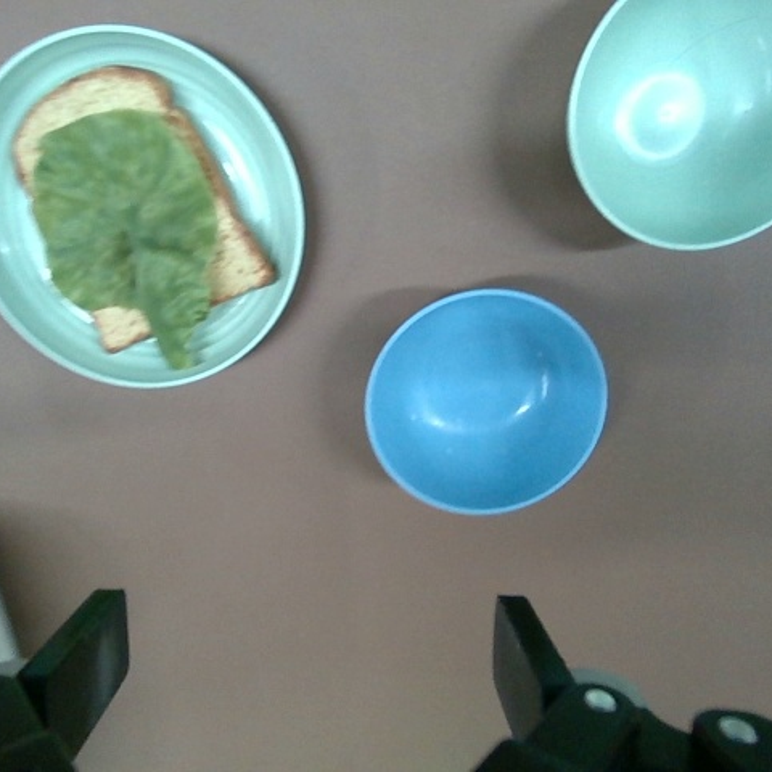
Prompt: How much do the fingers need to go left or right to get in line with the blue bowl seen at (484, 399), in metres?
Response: Right: 0.094 metres

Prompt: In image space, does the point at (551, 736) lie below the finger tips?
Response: Yes

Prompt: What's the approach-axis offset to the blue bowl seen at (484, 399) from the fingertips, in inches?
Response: Around 9.1 inches

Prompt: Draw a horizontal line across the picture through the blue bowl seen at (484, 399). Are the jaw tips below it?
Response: Yes

